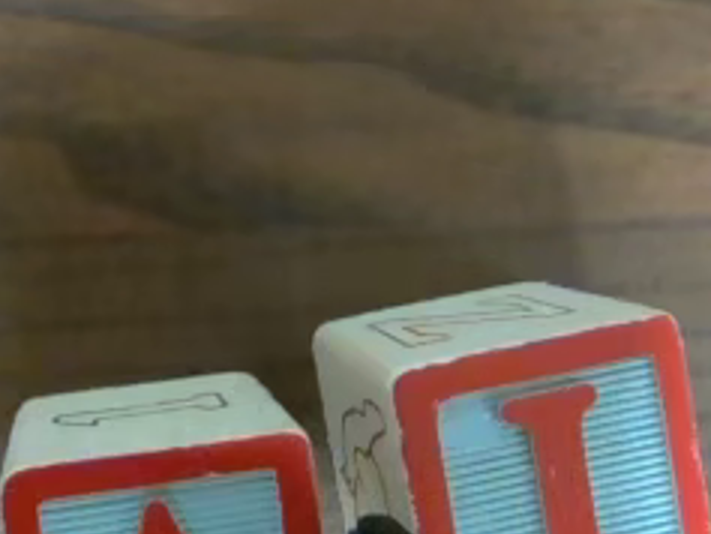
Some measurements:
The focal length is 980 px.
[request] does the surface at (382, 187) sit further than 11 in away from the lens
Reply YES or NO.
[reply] NO
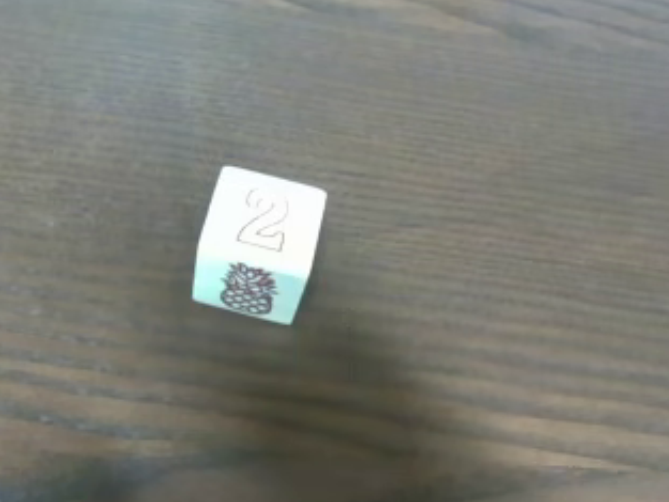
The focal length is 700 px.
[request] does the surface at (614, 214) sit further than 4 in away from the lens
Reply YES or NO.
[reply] YES
